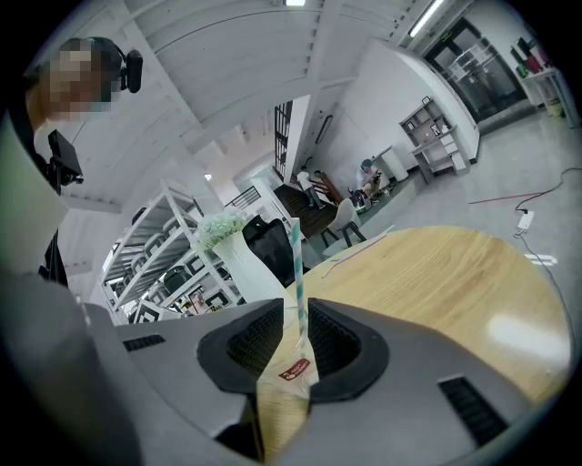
- When you look at this photo, can you tell me which of the two, the surface at [371, 266] or the surface at [192, 194], is positioned farther away from the camera that took it?
- For the surface at [371, 266] versus the surface at [192, 194], the deeper object is the surface at [192, 194].
- When you look at this photo, can you tell me which of the two, the surface at [265, 284] or the surface at [173, 261], is positioned farther away from the camera that took it?
- For the surface at [265, 284] versus the surface at [173, 261], the deeper object is the surface at [173, 261].
- When you look at this photo, can you tell me which of the two, the surface at [301, 139] or the surface at [251, 172], is positioned farther away from the camera that took it?
- For the surface at [301, 139] versus the surface at [251, 172], the deeper object is the surface at [251, 172].
